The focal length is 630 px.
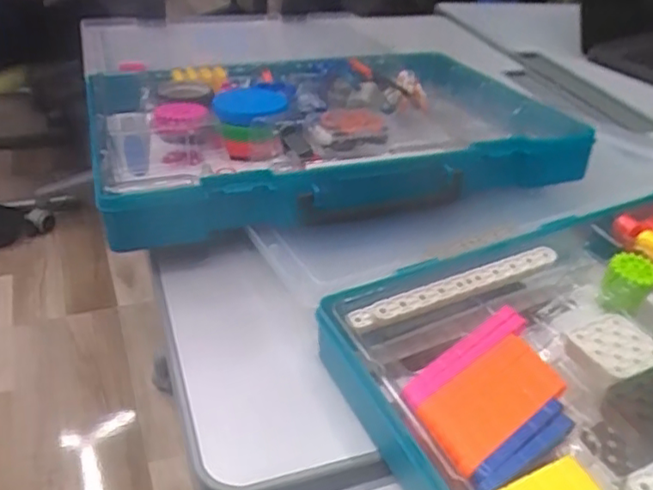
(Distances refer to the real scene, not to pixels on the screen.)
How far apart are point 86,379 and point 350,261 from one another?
2.759 ft

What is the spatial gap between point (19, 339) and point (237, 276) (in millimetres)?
939

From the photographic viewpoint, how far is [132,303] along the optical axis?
51.83 inches

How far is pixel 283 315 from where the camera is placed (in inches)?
17.39

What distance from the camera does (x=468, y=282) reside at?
1.157ft

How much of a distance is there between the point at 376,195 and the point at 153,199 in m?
0.145

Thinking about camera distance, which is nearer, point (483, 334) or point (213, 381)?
point (483, 334)

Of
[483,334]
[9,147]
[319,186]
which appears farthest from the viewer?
[9,147]

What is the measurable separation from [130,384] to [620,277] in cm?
92.2

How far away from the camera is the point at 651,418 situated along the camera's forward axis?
281 mm

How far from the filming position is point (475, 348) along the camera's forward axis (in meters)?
0.311

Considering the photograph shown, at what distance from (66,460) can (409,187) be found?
0.850 meters

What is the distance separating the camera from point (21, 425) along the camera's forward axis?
3.464 feet

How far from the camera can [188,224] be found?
0.386 metres

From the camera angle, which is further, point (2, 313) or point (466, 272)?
point (2, 313)

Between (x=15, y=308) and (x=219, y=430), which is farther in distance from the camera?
(x=15, y=308)

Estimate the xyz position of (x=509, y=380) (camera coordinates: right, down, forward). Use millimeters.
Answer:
(85, 63, 293)

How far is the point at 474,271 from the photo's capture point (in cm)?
35.6

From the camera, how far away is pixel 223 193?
392 millimetres

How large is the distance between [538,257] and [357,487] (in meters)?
0.174

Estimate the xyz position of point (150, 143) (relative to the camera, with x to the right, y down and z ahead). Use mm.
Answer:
(-135, -78, 481)

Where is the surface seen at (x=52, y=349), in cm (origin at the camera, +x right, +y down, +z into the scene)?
(-52.0, 19.8, 118.9)

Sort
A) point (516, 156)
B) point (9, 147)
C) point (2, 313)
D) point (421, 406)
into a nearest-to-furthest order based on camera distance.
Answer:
point (421, 406) < point (516, 156) < point (2, 313) < point (9, 147)
